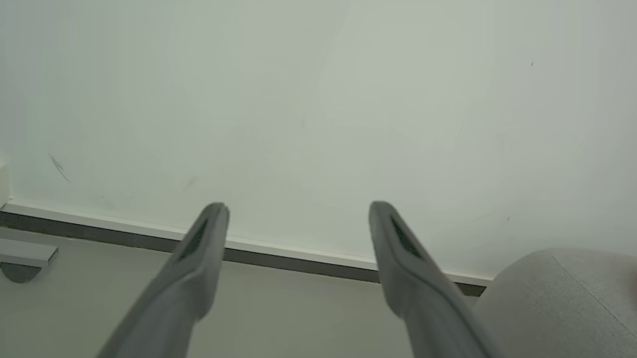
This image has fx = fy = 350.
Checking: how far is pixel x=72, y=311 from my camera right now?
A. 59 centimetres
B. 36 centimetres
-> A
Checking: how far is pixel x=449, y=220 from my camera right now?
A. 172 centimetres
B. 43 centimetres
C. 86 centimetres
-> C
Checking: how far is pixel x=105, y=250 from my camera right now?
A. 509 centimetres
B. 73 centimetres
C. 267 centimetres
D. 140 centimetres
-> B
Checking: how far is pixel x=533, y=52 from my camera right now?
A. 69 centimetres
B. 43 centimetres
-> A
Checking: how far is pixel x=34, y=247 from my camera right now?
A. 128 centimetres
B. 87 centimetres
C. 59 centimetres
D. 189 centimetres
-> C
